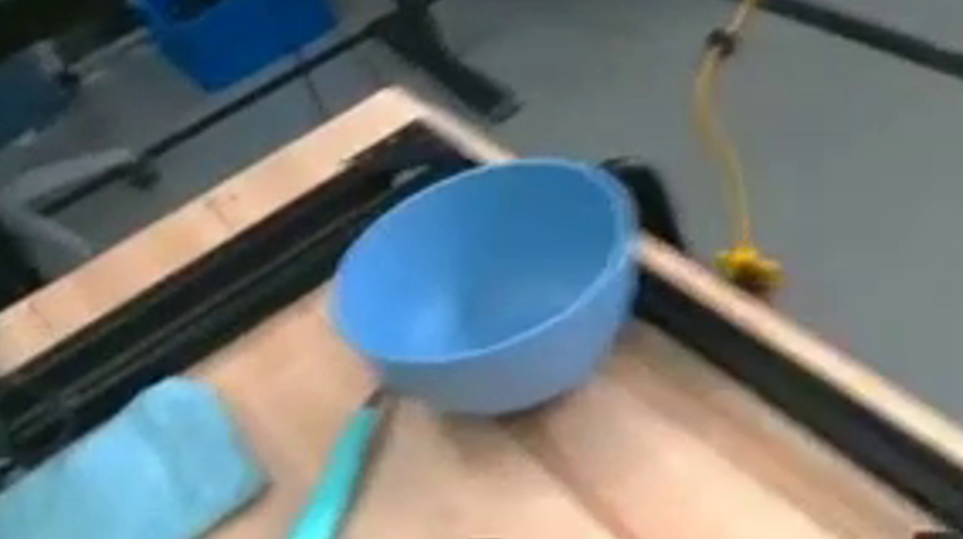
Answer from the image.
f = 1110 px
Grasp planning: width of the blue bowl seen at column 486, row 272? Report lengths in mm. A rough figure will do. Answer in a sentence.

The width across the blue bowl seen at column 486, row 272 works out to 150 mm.

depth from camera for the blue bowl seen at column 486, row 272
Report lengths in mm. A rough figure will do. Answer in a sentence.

The distance between the lens and the blue bowl seen at column 486, row 272 is 599 mm.

